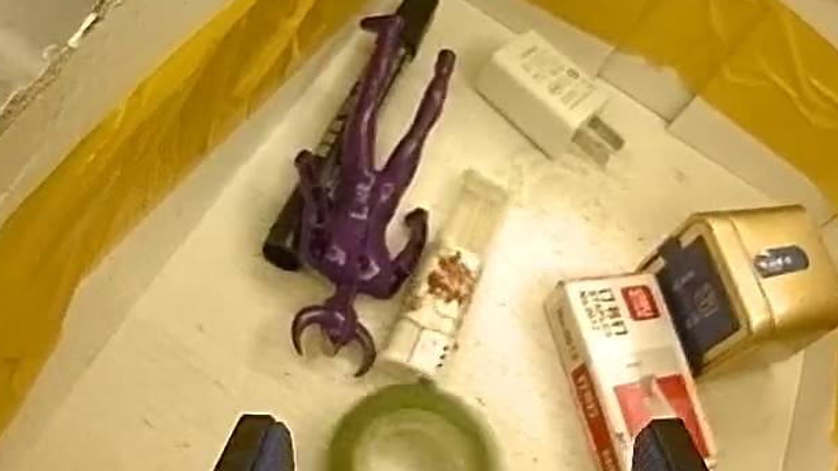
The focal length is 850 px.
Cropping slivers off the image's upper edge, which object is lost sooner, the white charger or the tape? the white charger
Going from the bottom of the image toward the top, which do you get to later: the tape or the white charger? the white charger
